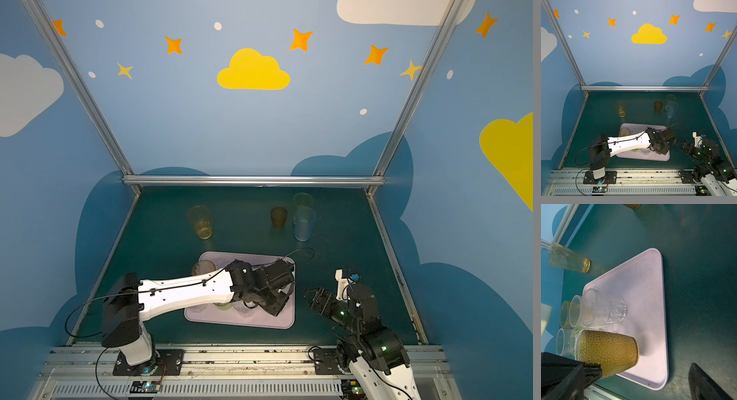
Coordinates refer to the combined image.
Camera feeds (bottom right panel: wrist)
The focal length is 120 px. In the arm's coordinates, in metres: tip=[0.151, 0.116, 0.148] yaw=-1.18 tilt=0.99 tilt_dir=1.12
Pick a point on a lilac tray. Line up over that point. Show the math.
Lilac tray: pixel (646, 297)
Spot straight below the gripper: (695, 349)
Gap right in the picture ≈ -0.094 m
Gap up in the picture ≈ 0.098 m
Picture right, in the arm's axes = (cos(yaw), sin(yaw)) = (cos(-1.18), sin(-1.18)) = (0.381, -0.925)
Picture up, in the arm's axes = (-sin(yaw), cos(yaw)) = (0.925, 0.381)
Move = gap right × picture right + gap up × picture up = -0.094 × (0.381, -0.925) + 0.098 × (0.925, 0.381) = (0.055, 0.124) m
Goal = tip + move = (0.151, 0.116) + (0.055, 0.124) = (0.206, 0.240) m
Length of the move = √(0.055² + 0.124²) = 0.136 m
Already lined up (within 0.02 m)? 0.136 ≥ 0.02, so no
